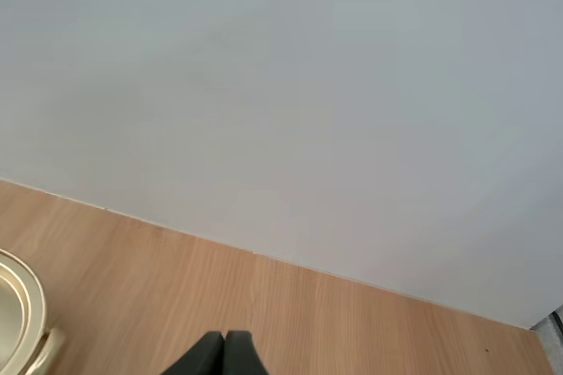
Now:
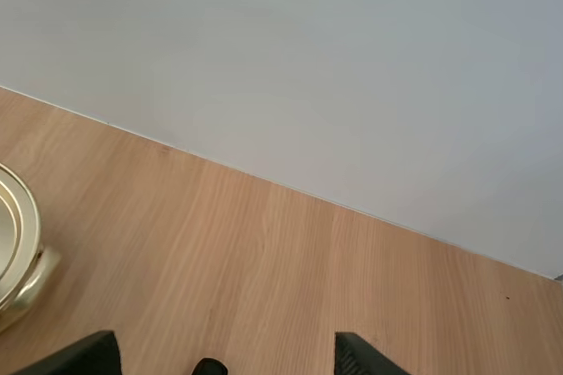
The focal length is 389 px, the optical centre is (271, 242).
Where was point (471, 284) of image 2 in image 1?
[451, 339]
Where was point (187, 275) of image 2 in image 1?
[181, 347]
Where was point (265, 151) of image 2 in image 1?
[249, 227]
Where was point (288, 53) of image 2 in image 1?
[264, 145]
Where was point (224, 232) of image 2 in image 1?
[214, 304]
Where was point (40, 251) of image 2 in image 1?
[46, 332]
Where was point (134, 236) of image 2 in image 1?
[130, 312]
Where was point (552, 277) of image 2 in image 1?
[527, 327]
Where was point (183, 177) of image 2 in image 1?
[175, 254]
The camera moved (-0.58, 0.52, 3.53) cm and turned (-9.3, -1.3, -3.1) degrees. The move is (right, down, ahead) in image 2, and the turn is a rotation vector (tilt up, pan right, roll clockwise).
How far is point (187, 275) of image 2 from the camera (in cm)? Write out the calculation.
Match in image 1: (181, 347)
Lens distortion: small
Without the rotation = (181, 347) rotated by (9.3, 1.3, 3.1) degrees = (189, 277)
Disparity in x = 189 - 187 = 2 px, too small to triangulate
Depth by eye: about 37.3 cm
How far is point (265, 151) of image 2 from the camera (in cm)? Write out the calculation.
Match in image 1: (249, 227)
Lens distortion: small
Without the rotation = (249, 227) rotated by (9.3, 1.3, 3.1) degrees = (260, 162)
Disparity in y = 162 - 151 = 11 px
Pixels from centre = 162 - 242 = -80 px
Depth = (focal length * move down - pixels from centre * move ahead) / disparity = (389 * 0.52 - (-80) * 3.53) / 11 = (202.28 - (-282.4)) / 11 = 484.68 / 11 = 44.1 cm
